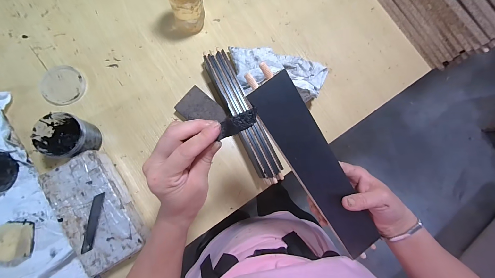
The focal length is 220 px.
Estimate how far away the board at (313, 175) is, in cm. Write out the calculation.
Edge pixels: (264, 82), (365, 250)
Real size ~ 25.3 cm
Size in pixels = sqrt((365 - 264)**2 + (250 - 82)**2) = 196 px
Depth = focal length * real size / size in pixels = 220 * 25.3 / 196 = 28.4 cm
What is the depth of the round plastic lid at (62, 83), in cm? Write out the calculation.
Edge pixels: (39, 86), (86, 86)
Real size ~ 10.0 cm
Size in pixels = 86 - 39 = 47 px
Depth = focal length * real size / size in pixels = 220 * 10.0 / 47 = 46.8 cm
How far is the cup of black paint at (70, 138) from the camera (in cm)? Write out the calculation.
Edge pixels: (30, 136), (102, 135)
Real size ~ 13.9 cm
Size in pixels = sqrt((102 - 30)**2 + (136 - 135)**2) = 72 px
Depth = focal length * real size / size in pixels = 220 * 13.9 / 72 = 42.5 cm
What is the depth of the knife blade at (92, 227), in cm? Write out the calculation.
Edge pixels: (100, 193), (85, 253)
Real size ~ 10.7 cm
Size in pixels = sqrt((100 - 85)**2 + (253 - 193)**2) = 62 px
Depth = focal length * real size / size in pixels = 220 * 10.7 / 62 = 38.0 cm
